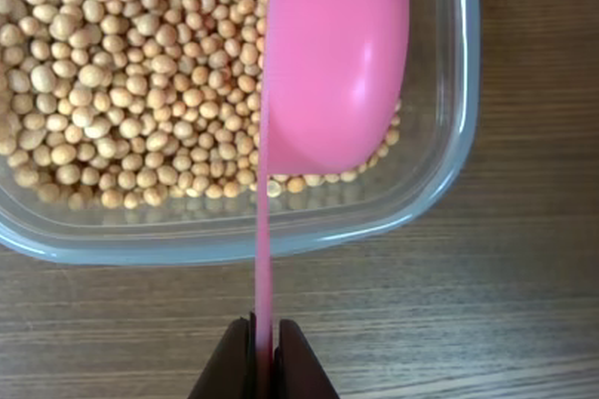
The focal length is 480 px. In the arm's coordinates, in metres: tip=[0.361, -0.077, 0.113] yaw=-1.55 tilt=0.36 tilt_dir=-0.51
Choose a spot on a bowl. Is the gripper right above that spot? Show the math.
Bowl: at (196, 232)
Spot straight below the gripper: (231, 258)
Gap right in the picture ≈ -0.011 m
Gap up in the picture ≈ 0.008 m
Picture right, in the arm's axes = (cos(yaw), sin(yaw)) = (cos(-1.55), sin(-1.55)) = (0.021, -1.000)
Picture up, in the arm's axes = (-sin(yaw), cos(yaw)) = (1.000, 0.021)
Move = gap right × picture right + gap up × picture up = -0.011 × (0.021, -1.000) + 0.008 × (1.000, 0.021) = (0.008, 0.011) m
Target = tip + move = (0.361, -0.077) + (0.008, 0.011) = (0.369, -0.066) m
Distance to move = √(0.008² + 0.011²) = 0.014 m
Lined up (within 0.02 m)? 0.014 < 0.02, so yes
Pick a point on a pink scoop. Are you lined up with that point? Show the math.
Pink scoop: at (337, 20)
Spot straight below the gripper: (231, 258)
Gap right in the picture ≈ 0.017 m
Gap up in the picture ≈ 0.065 m
Picture right, in the arm's axes = (cos(yaw), sin(yaw)) = (cos(-1.55), sin(-1.55)) = (0.021, -1.000)
Picture up, in the arm's axes = (-sin(yaw), cos(yaw)) = (1.000, 0.021)
Move = gap right × picture right + gap up × picture up = 0.017 × (0.021, -1.000) + 0.065 × (1.000, 0.021) = (0.065, -0.016) m
Target = tip + move = (0.361, -0.077) + (0.065, -0.016) = (0.426, -0.093) m
Distance to move = √(0.065² + (-0.016)²) = 0.067 m
Lined up (within 0.02 m)? 0.067 ≥ 0.02, so no
